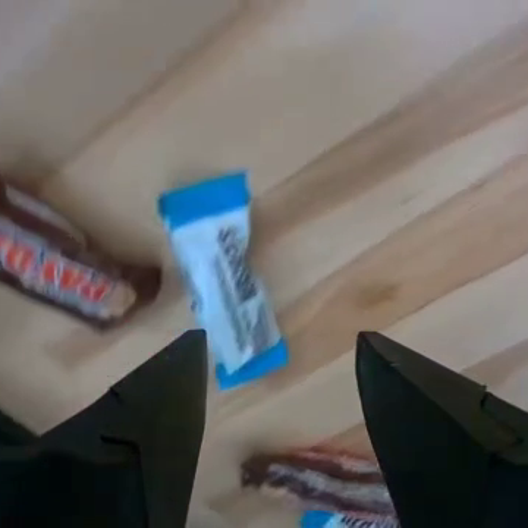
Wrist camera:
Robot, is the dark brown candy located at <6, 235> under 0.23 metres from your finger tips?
yes
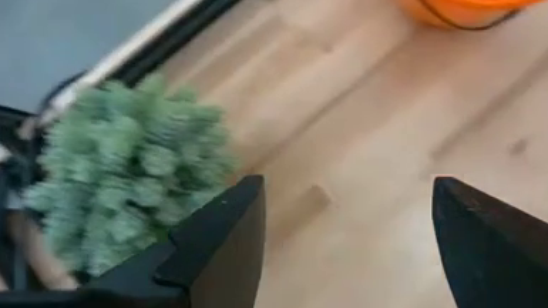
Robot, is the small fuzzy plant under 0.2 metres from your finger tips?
no
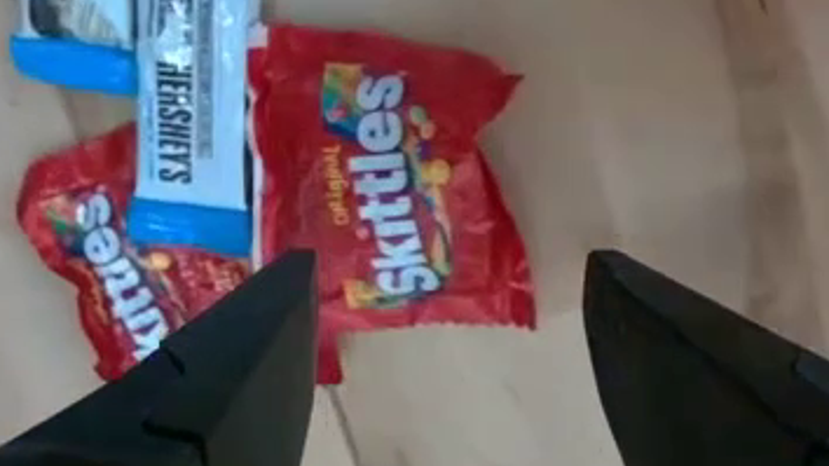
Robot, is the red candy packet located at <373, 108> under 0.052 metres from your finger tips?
no
